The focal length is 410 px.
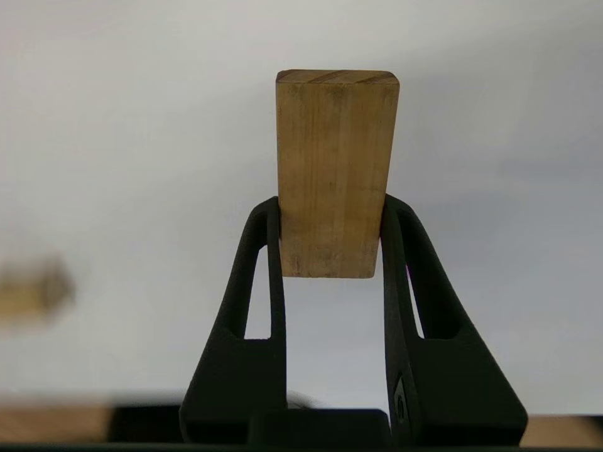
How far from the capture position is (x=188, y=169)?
0.272m

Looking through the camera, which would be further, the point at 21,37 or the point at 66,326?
the point at 66,326

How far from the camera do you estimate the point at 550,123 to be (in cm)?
24.4

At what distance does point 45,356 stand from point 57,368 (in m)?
0.016

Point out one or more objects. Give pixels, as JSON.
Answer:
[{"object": "block", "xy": [334, 157]}]

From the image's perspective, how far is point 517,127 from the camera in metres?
0.247

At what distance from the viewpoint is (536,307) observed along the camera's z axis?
0.936 ft

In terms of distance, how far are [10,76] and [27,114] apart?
0.025 metres

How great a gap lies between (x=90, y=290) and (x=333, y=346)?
19.9 centimetres

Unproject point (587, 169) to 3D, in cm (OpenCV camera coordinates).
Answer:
(17.4, -3.5, 25.1)

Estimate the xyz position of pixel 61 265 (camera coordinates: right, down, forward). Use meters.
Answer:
(-0.191, 0.032, 0.313)

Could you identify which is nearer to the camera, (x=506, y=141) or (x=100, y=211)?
(x=506, y=141)

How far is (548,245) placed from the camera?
0.270 m

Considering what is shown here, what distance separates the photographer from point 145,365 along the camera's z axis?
0.343 metres

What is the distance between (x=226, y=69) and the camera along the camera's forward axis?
9.70 inches

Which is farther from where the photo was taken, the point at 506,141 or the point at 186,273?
the point at 186,273

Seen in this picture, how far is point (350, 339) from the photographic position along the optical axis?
309mm

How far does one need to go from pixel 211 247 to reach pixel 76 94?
0.135 m
